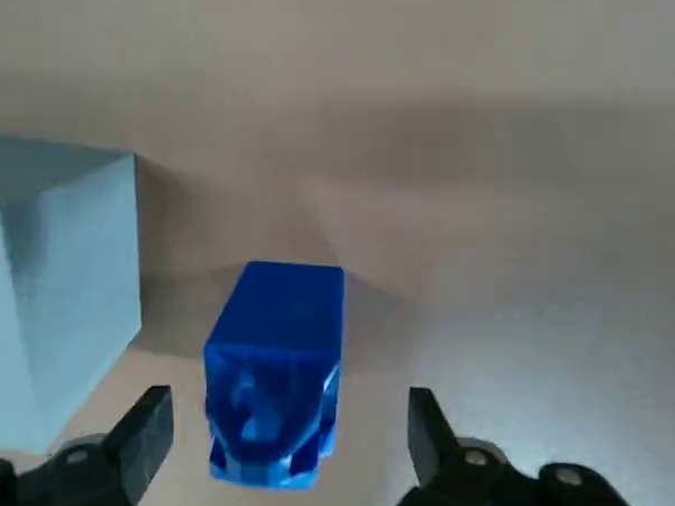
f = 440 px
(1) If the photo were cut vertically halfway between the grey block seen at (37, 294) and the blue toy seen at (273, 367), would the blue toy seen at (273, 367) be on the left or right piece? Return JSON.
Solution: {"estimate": "right"}
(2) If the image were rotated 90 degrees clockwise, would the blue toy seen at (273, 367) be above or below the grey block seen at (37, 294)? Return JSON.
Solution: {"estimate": "below"}
